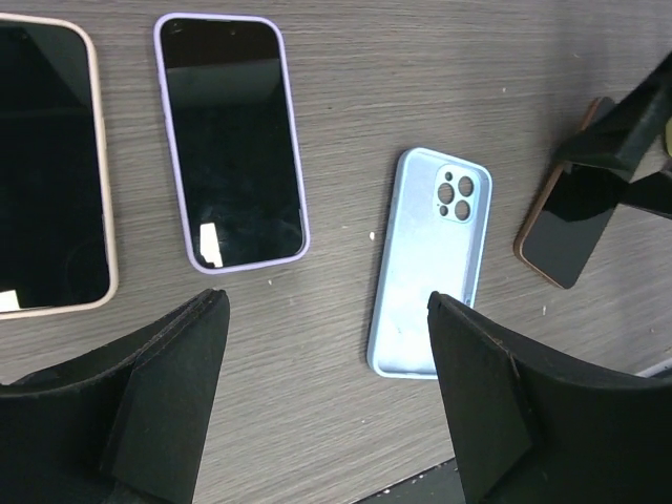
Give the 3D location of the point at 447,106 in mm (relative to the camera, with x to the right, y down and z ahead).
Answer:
(86, -114, 318)

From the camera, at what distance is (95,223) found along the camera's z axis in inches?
8.58

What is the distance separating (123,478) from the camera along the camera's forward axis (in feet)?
0.248

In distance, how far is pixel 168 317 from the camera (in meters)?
0.116

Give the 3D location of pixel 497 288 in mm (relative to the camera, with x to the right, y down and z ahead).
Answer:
(134, 28, 344)

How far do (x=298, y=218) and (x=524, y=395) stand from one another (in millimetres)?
200

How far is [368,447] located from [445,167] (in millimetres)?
217

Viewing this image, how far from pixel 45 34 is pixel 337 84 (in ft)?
0.545

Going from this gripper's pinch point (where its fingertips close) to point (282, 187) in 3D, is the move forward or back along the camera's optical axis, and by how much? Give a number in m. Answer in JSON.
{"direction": "forward", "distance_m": 0.108}

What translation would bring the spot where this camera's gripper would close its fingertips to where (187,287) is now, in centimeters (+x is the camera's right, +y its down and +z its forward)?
(-8.7, 0.2, 9.9)

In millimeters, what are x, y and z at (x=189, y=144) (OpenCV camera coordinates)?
(-85, -63, 236)

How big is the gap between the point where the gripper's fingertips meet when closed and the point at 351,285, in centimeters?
14.2

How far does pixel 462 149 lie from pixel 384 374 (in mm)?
183

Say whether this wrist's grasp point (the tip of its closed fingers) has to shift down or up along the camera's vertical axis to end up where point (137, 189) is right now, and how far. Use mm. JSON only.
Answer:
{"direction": "up", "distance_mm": 56}

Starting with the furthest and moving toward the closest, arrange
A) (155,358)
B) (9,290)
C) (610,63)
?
(610,63), (9,290), (155,358)

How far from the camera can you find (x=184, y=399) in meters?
0.105

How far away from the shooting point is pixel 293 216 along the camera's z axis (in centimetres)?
26.0

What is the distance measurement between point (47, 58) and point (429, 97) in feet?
0.794

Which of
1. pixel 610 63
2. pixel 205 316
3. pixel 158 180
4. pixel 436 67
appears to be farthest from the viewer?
pixel 610 63

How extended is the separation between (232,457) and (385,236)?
0.588 ft

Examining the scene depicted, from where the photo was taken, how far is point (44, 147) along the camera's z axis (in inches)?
8.21

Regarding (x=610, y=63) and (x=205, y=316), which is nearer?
(x=205, y=316)

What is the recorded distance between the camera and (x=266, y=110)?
0.252 metres

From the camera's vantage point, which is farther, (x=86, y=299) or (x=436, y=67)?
(x=436, y=67)

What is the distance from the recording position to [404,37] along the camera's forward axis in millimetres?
301

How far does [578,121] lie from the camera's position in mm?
374

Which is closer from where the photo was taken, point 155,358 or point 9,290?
point 155,358
